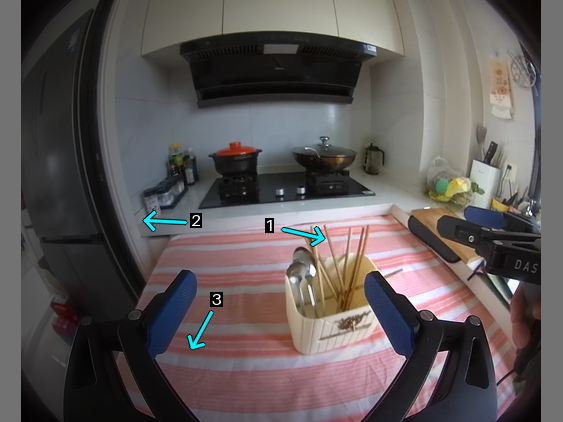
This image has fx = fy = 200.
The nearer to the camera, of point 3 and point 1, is point 3.
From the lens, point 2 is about 27.0 inches away.
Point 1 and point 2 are 27.2 inches apart.
